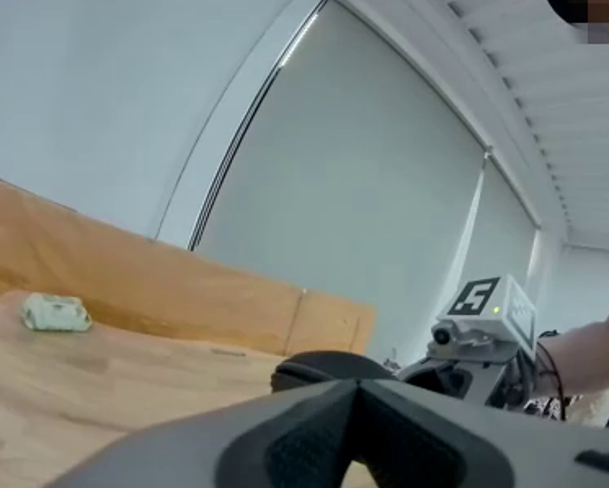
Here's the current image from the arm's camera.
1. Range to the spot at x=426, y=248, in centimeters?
146.3 cm
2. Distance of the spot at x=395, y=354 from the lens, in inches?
54.4 in
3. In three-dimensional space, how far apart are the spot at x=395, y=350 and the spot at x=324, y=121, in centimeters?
138.0 cm
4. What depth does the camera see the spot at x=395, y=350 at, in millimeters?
1381 mm
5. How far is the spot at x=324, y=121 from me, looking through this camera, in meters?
1.131 m
